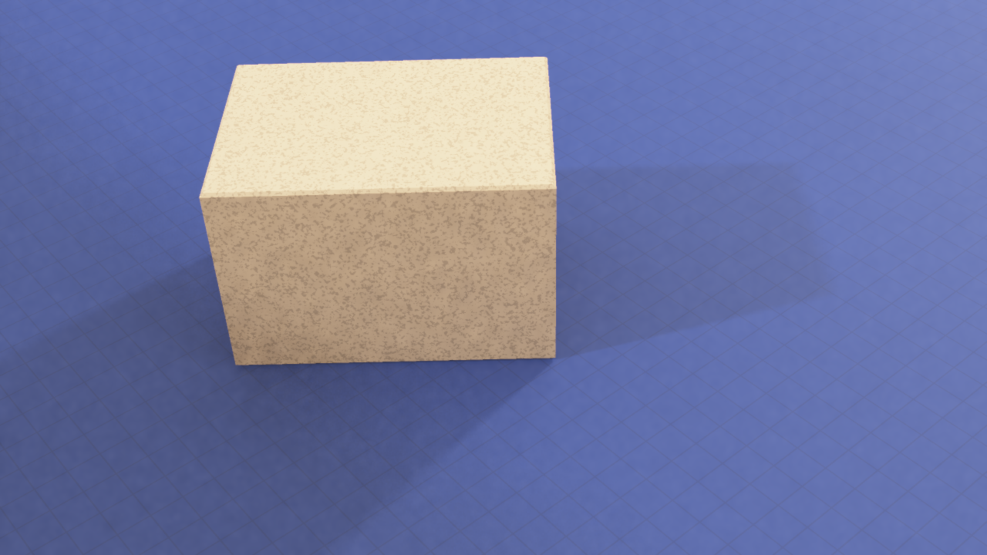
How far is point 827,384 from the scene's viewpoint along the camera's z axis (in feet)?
1.072

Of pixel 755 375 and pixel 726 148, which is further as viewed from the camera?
pixel 726 148

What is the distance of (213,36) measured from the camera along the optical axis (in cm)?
47.2

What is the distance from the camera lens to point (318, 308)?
1.065 feet

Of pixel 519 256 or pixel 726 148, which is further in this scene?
pixel 726 148

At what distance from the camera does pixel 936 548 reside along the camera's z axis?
28.7 cm

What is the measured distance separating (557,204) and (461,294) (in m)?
0.076

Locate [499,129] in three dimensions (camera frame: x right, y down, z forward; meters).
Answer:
(0.001, -0.037, 0.319)

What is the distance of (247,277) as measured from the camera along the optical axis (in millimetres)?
318

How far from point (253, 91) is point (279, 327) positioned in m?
0.063

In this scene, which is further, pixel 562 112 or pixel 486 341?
pixel 562 112

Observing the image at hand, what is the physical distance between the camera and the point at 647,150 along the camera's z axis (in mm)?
408

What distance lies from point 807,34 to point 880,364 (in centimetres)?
17.1

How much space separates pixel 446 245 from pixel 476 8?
0.642 ft

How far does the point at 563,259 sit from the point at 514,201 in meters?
0.068

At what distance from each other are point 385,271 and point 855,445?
0.122 m

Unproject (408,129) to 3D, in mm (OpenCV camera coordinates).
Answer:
(-21, -37, 320)

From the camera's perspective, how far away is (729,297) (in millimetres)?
354

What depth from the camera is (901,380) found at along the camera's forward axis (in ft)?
1.073

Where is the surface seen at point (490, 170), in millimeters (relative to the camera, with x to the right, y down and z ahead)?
(-1, -25, 306)

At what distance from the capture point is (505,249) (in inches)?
12.30
